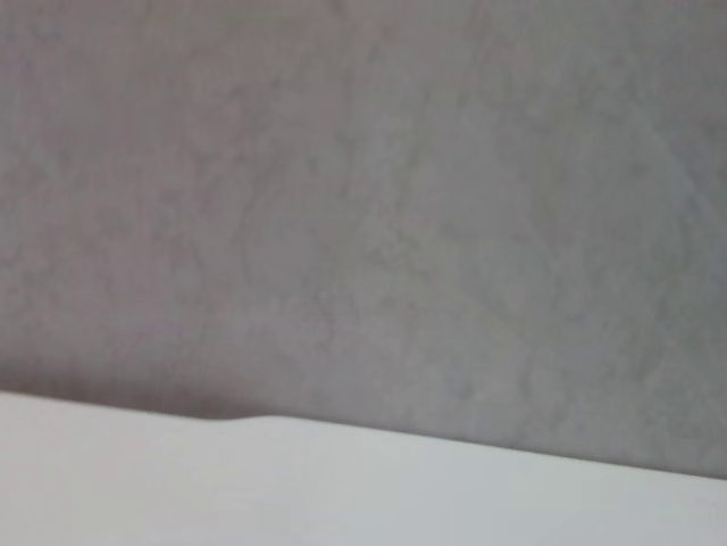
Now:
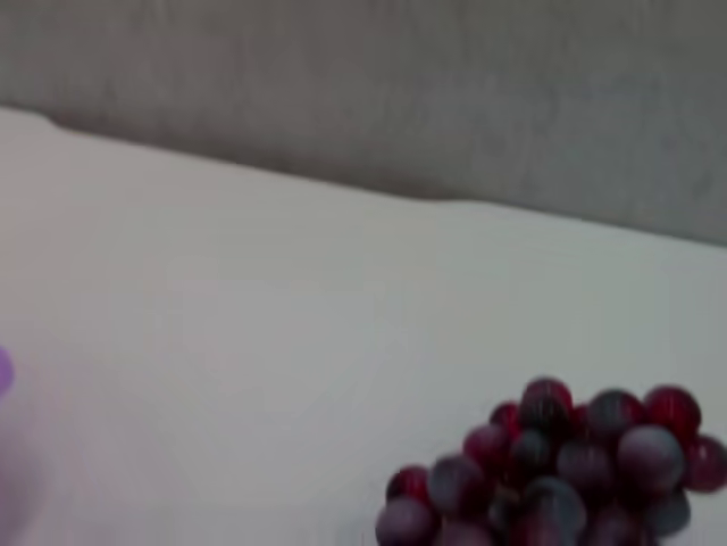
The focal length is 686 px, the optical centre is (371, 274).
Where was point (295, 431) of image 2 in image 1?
out of view
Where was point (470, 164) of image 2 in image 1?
[262, 394]
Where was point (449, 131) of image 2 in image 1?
[238, 364]
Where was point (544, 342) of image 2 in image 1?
out of view
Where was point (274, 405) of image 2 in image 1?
out of view
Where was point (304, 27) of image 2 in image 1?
[90, 276]
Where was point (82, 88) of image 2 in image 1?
out of view
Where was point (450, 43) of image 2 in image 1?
[230, 288]
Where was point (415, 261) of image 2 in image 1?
[192, 509]
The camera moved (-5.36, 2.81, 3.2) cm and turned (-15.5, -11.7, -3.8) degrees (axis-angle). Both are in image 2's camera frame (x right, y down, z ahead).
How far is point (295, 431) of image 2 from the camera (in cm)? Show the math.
In image 1: out of view, so can't triangulate
Depth by eye: about 29.7 cm
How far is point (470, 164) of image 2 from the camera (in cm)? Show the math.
In image 1: (262, 394)
Lens distortion: small
With the camera's turn undone = (262, 394) rotated by (15.5, 11.7, 3.8) degrees = (403, 203)
Shift in x = 403 - 470 = -67 px
Pixels from centre = 403 - 371 = 32 px
Depth = (focal length * move right - pixels from centre * move ahead) / shift = (686 * (-5.36) - 32 * 3.2) / (-67) = (-3676.96 - 102.4) / (-67) = -3779.36 / (-67) = 56.4 cm
